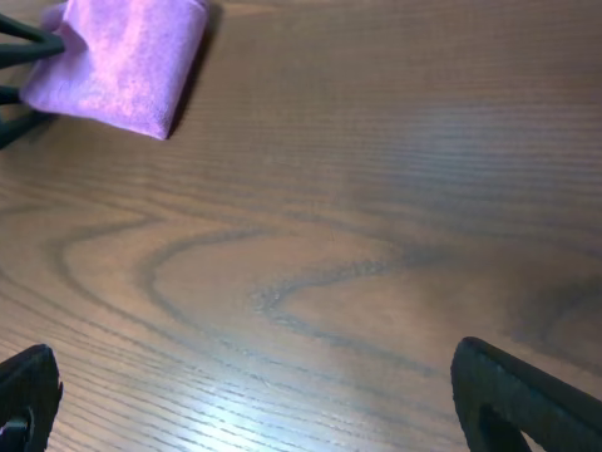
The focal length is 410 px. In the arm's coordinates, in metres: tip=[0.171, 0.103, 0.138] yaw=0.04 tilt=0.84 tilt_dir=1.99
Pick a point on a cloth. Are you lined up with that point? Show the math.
Cloth: pixel (112, 82)
Where the gripper would land if lowered straight down: (348, 369)
Offset right in the image ≈ -0.161 m
Offset up in the image ≈ 0.211 m
Image right, in the arm's axes = (cos(yaw), sin(yaw)) = (cos(0.04), sin(0.04)) = (0.999, 0.040)
Image up, in the arm's axes = (-sin(yaw), cos(yaw)) = (-0.040, 0.999)
Move = offset right * image right + offset up * image up = -0.161 * (0.999, 0.040) + 0.211 * (-0.040, 0.999) = (-0.169, 0.204) m
Goal = tip + move = (0.171, 0.103) + (-0.169, 0.204) = (0.002, 0.307) m
Distance to move = sqrt((-0.169)^2 + 0.204^2) = 0.265 m
Lined up (within 0.02 m)? 0.265 >= 0.02, so no
